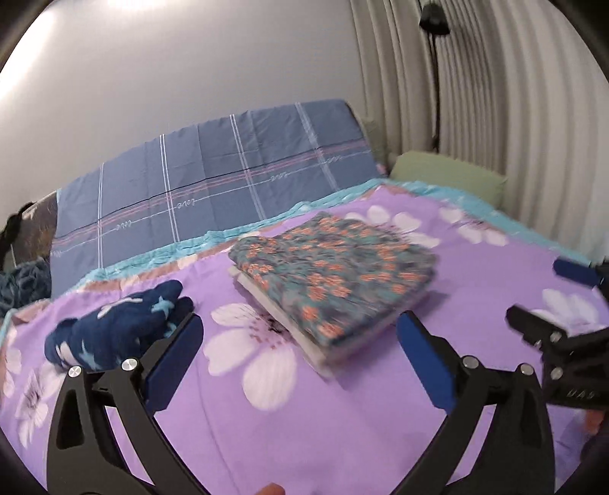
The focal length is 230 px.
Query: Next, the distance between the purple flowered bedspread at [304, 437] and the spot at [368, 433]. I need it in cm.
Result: 6.2 cm.
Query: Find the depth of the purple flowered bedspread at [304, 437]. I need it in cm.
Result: 17.1 cm.
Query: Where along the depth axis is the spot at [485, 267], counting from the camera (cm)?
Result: 36.8 cm.
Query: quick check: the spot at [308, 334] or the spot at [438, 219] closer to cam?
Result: The spot at [308, 334].
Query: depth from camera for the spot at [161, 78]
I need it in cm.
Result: 71.2 cm.
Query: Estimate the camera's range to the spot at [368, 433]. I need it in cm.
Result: 16.4 cm.
